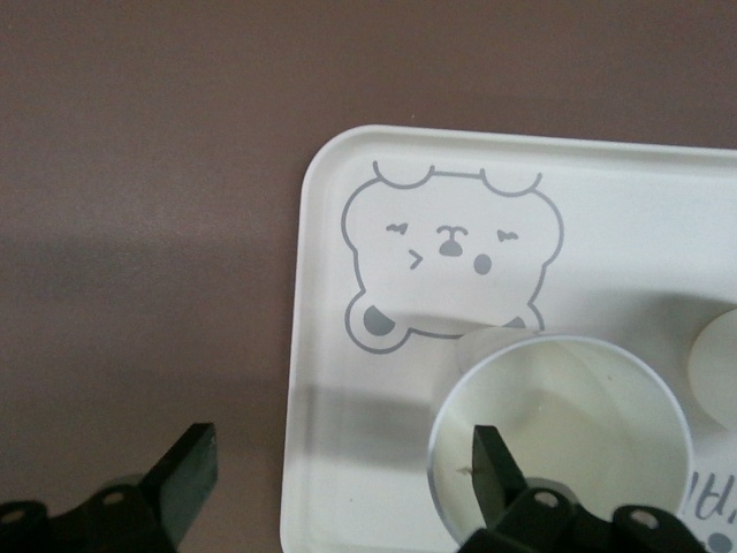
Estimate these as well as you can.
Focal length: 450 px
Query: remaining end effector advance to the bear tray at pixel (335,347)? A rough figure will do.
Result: Counting only the direction the gripper points, the bear tray at pixel (335,347) is ahead of the jaw tips by 0.05 metres.
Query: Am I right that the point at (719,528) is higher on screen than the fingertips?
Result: No.
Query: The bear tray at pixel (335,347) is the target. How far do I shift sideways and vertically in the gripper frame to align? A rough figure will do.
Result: The in-plane displacement from the gripper axis to the bear tray at pixel (335,347) amounts to 0.01 metres left and 0.03 metres up.
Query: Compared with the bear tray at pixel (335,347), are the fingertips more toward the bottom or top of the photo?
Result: The fingertips are closer to the bottom edge than the bear tray at pixel (335,347).
